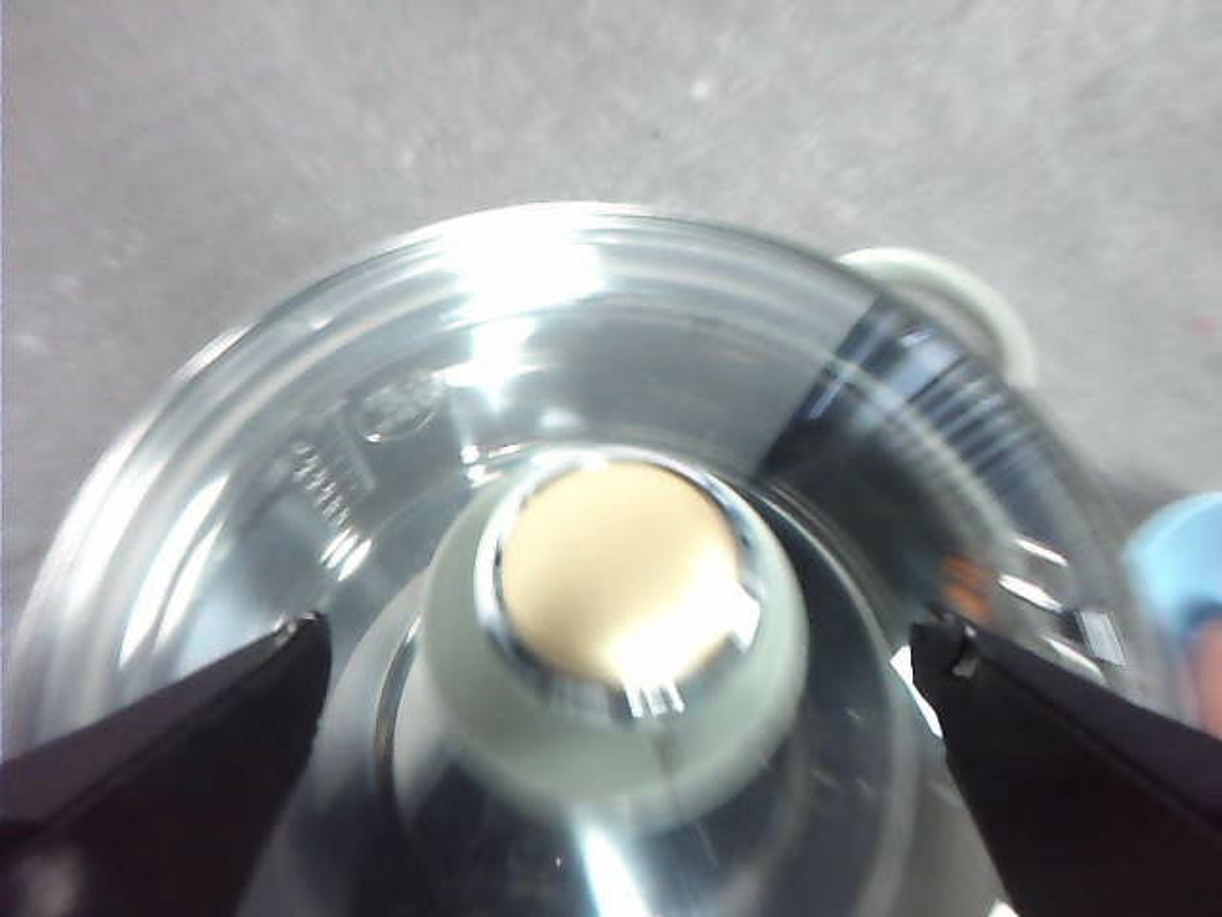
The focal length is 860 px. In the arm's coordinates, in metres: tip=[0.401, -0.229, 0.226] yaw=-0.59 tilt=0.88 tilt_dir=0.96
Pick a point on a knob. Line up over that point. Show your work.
Knob: at (611, 575)
Spot straight below the gripper: (624, 644)
Gap right in the picture ≈ -0.001 m
Gap up in the picture ≈ 0.011 m
Picture right, in the arm's axes = (cos(yaw), sin(yaw)) = (cos(-0.59), sin(-0.59)) = (0.831, -0.556)
Picture up, in the arm's axes = (-sin(yaw), cos(yaw)) = (0.556, 0.831)
Move = gap right × picture right + gap up × picture up = -0.001 × (0.831, -0.556) + 0.011 × (0.556, 0.831) = (0.005, 0.010) m
New position = tip + move = (0.401, -0.229) + (0.005, 0.010) = (0.406, -0.219) m
Length of the move = √(0.005² + 0.010²) = 0.011 m
Lined up before moving (within 0.02 m)? 0.011 < 0.02, so yes
